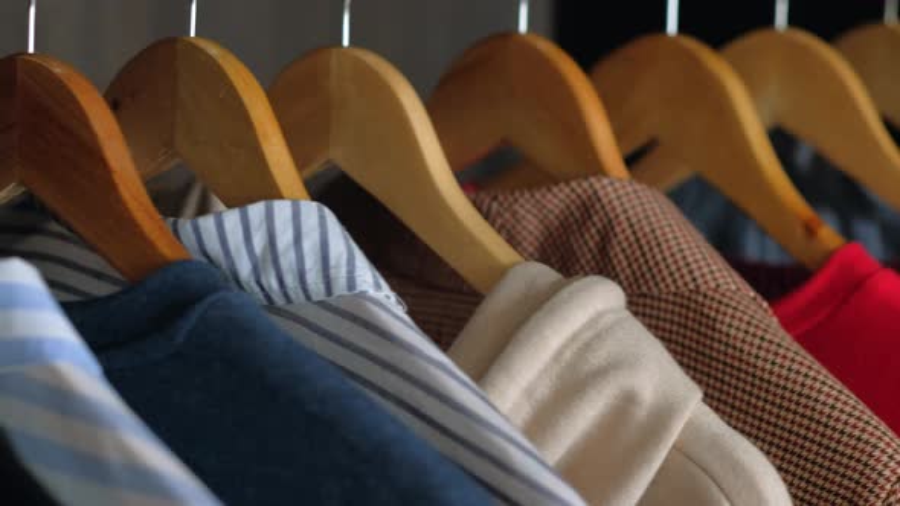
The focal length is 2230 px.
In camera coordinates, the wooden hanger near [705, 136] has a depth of 1.106 metres.
